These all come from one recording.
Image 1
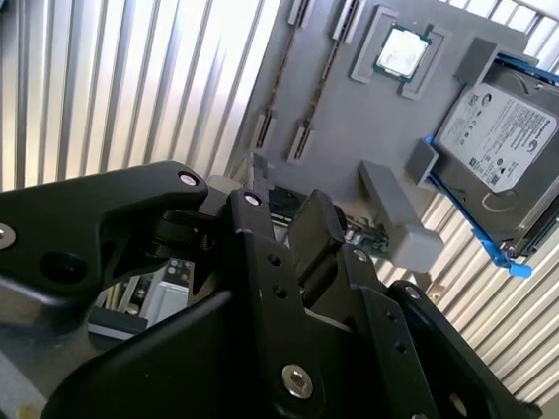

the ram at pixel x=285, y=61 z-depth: 31.5 centimetres.
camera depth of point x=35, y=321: 6.0 centimetres.
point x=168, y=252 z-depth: 10.6 centimetres.
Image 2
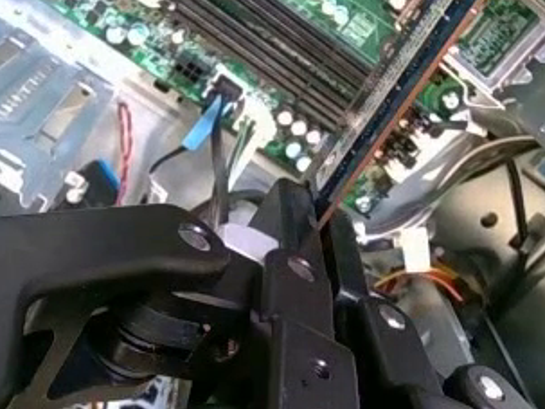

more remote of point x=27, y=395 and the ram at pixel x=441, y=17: The ram at pixel x=441, y=17.
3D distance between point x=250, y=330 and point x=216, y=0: 27.4 centimetres.
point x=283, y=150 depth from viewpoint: 38.4 centimetres.
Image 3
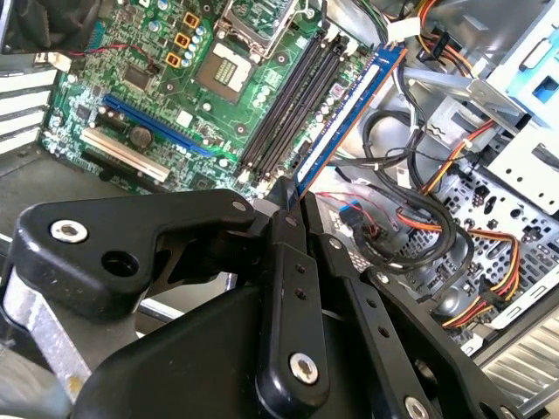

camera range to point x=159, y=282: 9.2 centimetres.
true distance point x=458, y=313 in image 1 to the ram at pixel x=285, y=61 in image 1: 38.4 centimetres.
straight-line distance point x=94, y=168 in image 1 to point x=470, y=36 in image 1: 36.2 centimetres.
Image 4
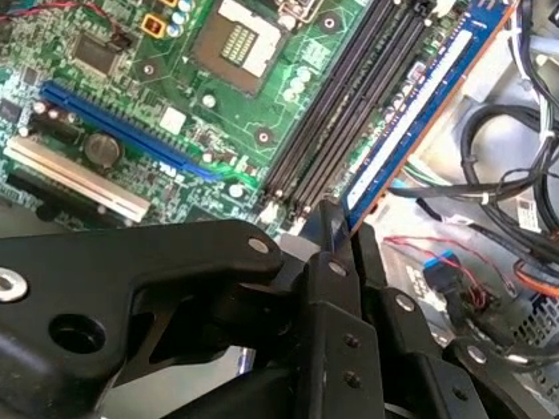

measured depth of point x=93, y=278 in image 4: 7.9 centimetres.
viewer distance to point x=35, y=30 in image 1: 31.6 centimetres.
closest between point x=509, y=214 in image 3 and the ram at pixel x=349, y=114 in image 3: The ram at pixel x=349, y=114 in image 3.
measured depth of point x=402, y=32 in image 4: 29.7 centimetres.
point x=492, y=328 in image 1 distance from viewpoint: 51.2 centimetres.
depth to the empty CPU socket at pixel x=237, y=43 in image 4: 30.7 centimetres.
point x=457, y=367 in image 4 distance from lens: 9.5 centimetres.
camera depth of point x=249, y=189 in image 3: 36.9 centimetres.
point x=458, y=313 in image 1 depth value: 50.0 centimetres.
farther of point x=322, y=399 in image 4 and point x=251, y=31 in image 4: Point x=251, y=31 in image 4.
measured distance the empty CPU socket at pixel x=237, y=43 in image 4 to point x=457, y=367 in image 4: 25.1 centimetres.
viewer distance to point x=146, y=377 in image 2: 10.7 centimetres.
